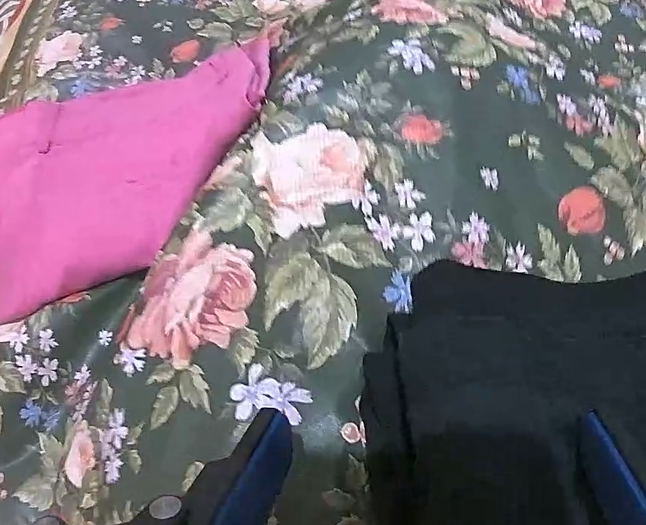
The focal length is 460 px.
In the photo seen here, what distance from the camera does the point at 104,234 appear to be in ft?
0.89

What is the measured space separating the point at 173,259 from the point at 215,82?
177 millimetres

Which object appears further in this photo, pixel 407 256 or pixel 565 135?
pixel 565 135

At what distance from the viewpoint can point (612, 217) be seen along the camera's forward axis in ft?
0.65

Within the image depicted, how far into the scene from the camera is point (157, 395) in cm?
16.6

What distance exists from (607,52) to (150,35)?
40.1 cm

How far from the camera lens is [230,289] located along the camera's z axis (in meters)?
0.18

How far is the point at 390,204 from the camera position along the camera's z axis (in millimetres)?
195

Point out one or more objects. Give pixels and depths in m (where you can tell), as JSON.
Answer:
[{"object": "dark pants", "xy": [551, 367]}, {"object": "folded magenta garment", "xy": [119, 173], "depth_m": 0.290}, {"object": "floral bedspread", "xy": [432, 62], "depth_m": 0.221}]

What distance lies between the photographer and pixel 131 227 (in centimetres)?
27.4

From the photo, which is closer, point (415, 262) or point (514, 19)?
point (415, 262)

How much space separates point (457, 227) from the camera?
19.2 centimetres

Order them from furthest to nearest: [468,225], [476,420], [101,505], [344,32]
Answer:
[344,32], [468,225], [101,505], [476,420]

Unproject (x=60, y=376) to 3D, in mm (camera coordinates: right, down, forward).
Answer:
(-167, 64, 245)

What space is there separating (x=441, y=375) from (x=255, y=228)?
0.11 m

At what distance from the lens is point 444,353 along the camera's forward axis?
0.420ft

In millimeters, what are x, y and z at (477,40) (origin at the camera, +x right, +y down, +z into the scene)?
(83, -131, 234)
